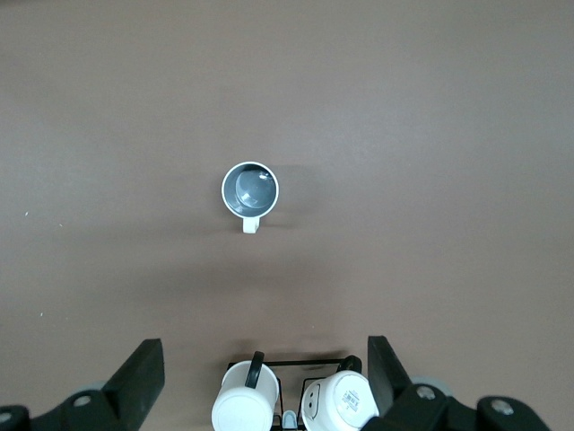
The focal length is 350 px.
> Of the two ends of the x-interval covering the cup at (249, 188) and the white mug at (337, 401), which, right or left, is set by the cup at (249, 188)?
left
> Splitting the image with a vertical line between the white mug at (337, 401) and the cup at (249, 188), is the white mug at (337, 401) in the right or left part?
right
